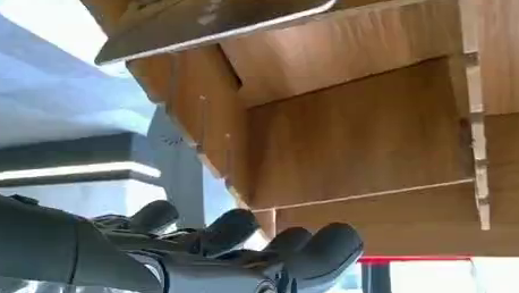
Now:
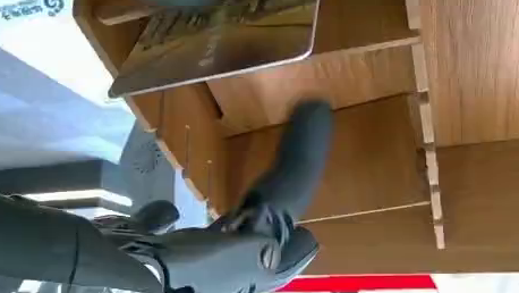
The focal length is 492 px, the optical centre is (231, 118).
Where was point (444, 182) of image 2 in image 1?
[492, 156]
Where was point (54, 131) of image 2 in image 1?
[83, 104]
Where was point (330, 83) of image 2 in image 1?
[360, 45]
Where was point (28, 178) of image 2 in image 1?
[59, 152]
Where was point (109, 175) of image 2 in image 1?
[139, 147]
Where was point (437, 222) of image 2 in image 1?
[483, 200]
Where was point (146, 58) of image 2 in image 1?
[140, 17]
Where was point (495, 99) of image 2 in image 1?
out of view
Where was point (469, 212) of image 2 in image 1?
out of view
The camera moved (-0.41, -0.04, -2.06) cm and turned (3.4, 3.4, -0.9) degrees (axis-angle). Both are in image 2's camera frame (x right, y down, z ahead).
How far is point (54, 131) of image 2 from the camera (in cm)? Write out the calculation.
Match in image 1: (83, 104)
Lens distortion: small
Without the rotation = (83, 104) rotated by (-3.4, -3.4, 0.9) degrees = (51, 131)
Disparity in x = 51 − 54 = -3 px, too small to triangulate
Depth by eye ≈ 273.5 cm
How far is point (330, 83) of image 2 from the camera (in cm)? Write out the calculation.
Match in image 1: (360, 45)
Lens distortion: small
Without the rotation = (360, 45) rotated by (-3.4, -3.4, 0.9) degrees = (329, 77)
Disparity in y = 77 − 83 = -6 px, too small to triangulate
Depth by eye ≈ 22.4 cm
